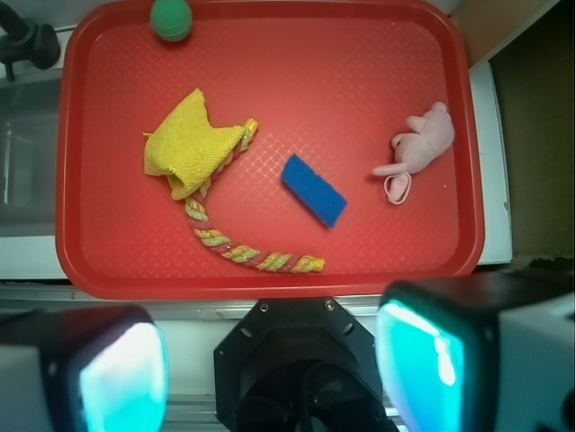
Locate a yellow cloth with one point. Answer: <191, 143>
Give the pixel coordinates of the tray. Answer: <271, 281>
